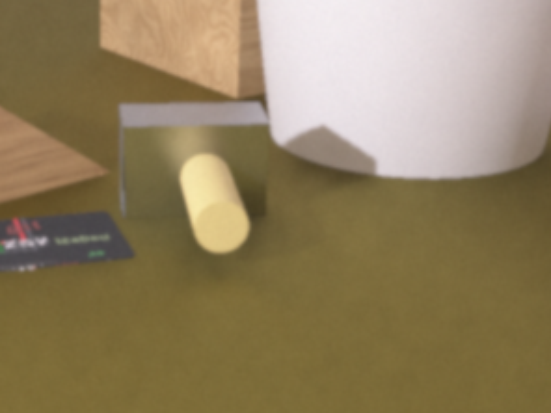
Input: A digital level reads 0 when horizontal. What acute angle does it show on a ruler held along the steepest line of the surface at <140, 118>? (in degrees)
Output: 2
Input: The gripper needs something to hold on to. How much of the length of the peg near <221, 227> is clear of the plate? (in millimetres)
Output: 59
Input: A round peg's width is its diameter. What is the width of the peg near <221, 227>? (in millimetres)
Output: 21
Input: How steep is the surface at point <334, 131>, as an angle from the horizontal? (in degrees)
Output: 82
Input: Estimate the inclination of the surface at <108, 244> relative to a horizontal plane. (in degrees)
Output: 0
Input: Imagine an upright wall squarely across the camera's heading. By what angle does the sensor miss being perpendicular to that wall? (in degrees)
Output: 70
